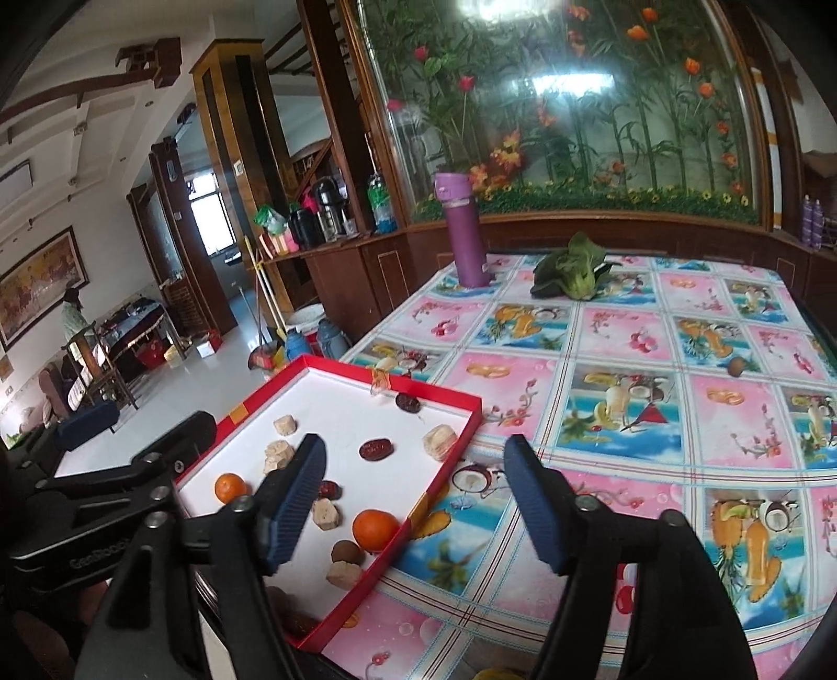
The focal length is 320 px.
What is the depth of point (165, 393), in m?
2.345
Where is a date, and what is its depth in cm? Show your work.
Pixel: (376, 449)
Edge pixels: (359, 449), (393, 449)
Size in pixels = 393 - 359 = 34 px
Actual size ≈ 3.1 cm
Depth = focal length · actual size / size in pixels = 320 · 3.1 / 34 = 29.2 cm
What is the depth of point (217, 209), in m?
4.278
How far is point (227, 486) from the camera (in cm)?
24.5
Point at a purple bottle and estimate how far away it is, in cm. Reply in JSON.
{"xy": [454, 194], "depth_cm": 51.1}
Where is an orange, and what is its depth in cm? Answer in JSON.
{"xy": [373, 527], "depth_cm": 19.8}
